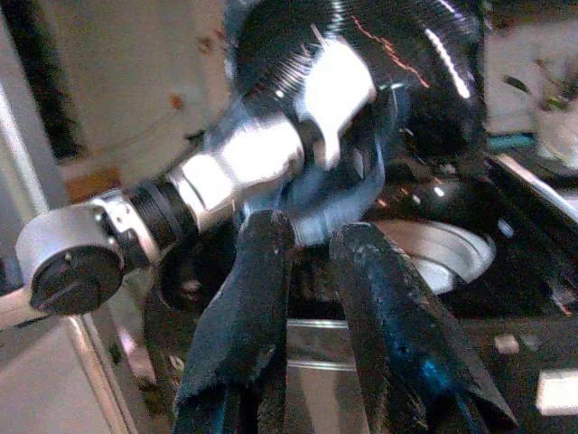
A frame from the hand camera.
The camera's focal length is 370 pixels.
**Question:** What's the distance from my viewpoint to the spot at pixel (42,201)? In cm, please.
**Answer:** 46.2 centimetres from the camera.

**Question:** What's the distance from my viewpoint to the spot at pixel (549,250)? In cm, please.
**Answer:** 44.5 centimetres from the camera.

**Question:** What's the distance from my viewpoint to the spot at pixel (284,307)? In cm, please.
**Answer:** 6.7 centimetres from the camera.

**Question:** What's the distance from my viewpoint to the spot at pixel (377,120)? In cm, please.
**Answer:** 39.7 centimetres from the camera.

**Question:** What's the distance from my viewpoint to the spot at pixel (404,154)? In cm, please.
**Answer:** 70.7 centimetres from the camera.

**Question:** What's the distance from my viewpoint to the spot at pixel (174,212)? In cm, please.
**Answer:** 29.8 centimetres from the camera.

